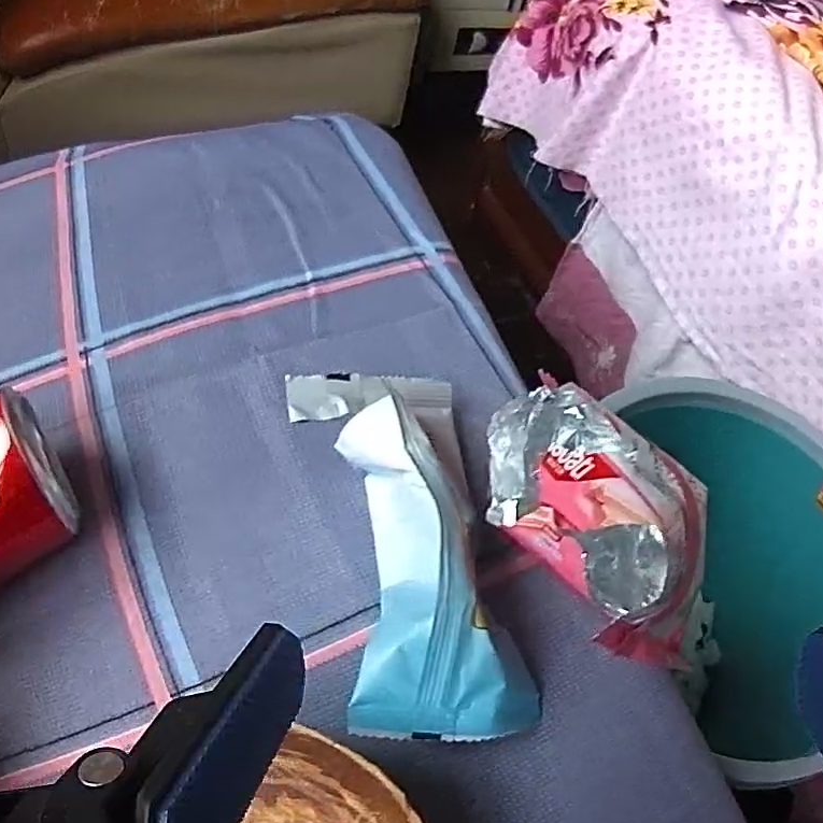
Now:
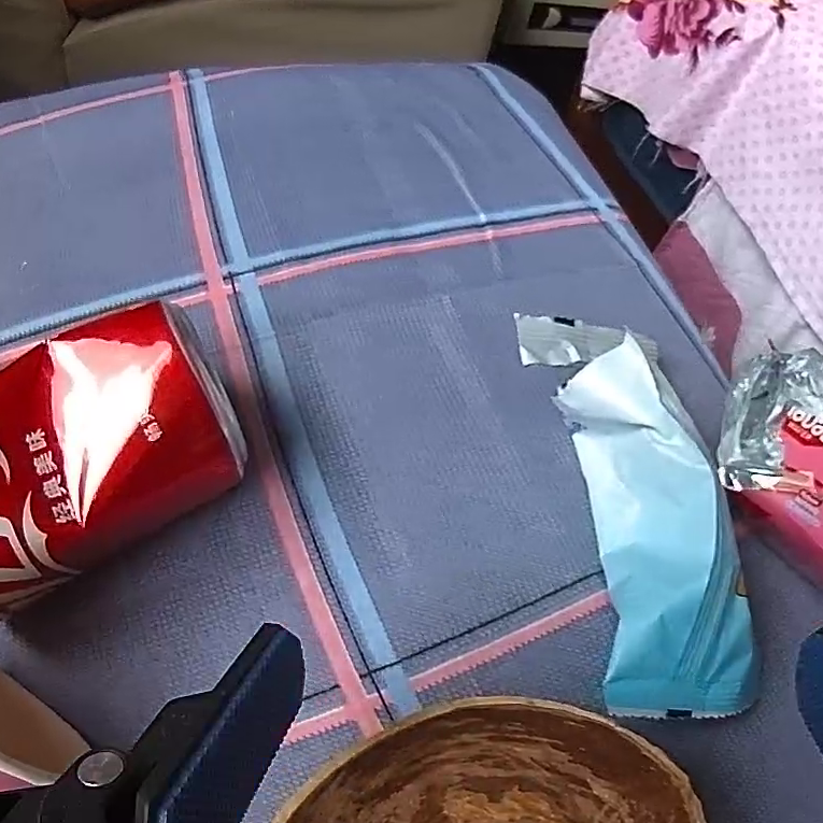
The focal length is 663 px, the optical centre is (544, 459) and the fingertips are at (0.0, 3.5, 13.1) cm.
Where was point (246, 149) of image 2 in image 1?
[113, 226]
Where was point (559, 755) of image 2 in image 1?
[312, 768]
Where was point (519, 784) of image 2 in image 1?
[287, 792]
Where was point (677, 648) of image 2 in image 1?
[416, 677]
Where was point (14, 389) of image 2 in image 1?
out of view
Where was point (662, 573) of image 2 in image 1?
[408, 608]
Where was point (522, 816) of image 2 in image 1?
[294, 819]
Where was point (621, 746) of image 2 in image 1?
[348, 762]
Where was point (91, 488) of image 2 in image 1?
out of view
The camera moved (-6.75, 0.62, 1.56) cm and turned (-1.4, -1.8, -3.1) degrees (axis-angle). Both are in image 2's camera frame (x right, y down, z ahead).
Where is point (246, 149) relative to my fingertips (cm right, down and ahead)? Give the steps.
Match in image 1: (113, 226)
Lens distortion: too large to triangulate
Depth by eye ≈ 25.5 cm
Right of the camera ≈ -13.5 cm
Down from the camera ≈ -14.1 cm
Offset = (right, down, depth) − fingertips = (-13.5, -14.1, 25.5) − (0.0, 3.5, 13.1) = (-13.5, -17.6, 12.4) cm
Is that point where the fingertips would close? no
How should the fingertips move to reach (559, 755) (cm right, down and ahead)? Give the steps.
Match in image 1: (312, 768)
Lens distortion: too large to triangulate
Depth by eye ≈ 15.1 cm
Right of the camera ≈ 0.4 cm
Down from the camera ≈ 7.3 cm
Offset = (right, down, depth) − fingertips = (0.4, 7.3, 15.1) − (0.0, 3.5, 13.1) = (0.4, 3.8, 2.0) cm
Is that point where the fingertips would close? no
